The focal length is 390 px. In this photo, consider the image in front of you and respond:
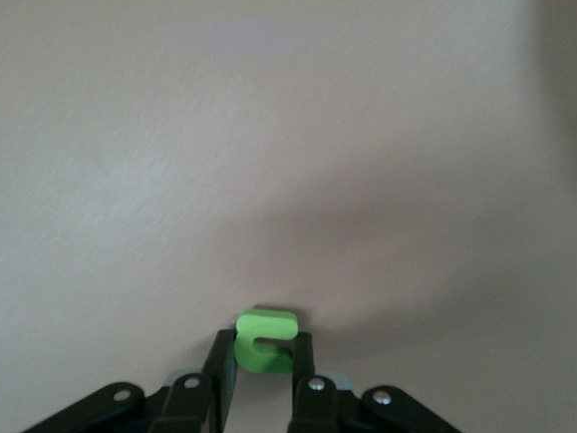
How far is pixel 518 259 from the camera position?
6.38 inches

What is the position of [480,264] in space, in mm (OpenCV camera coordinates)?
(82, 21, 163)

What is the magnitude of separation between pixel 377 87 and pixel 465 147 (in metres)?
0.045

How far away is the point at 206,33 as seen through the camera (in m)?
0.161

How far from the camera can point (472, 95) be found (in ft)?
0.519

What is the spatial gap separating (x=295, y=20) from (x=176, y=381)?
14.4cm

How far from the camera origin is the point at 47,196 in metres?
0.167

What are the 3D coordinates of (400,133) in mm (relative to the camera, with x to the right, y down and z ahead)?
(47, -35, 160)

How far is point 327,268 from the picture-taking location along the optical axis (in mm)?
165

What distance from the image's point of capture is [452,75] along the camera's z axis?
0.158 metres

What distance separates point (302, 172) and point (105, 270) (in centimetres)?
9.6

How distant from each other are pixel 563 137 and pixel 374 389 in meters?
0.130

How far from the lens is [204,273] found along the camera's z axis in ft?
0.547

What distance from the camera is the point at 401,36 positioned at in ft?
0.518

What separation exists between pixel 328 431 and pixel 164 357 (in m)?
0.102

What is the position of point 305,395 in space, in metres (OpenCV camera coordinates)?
(0.005, 0.052, 0.112)

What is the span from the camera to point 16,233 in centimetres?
16.9

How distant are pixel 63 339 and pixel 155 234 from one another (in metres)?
0.064
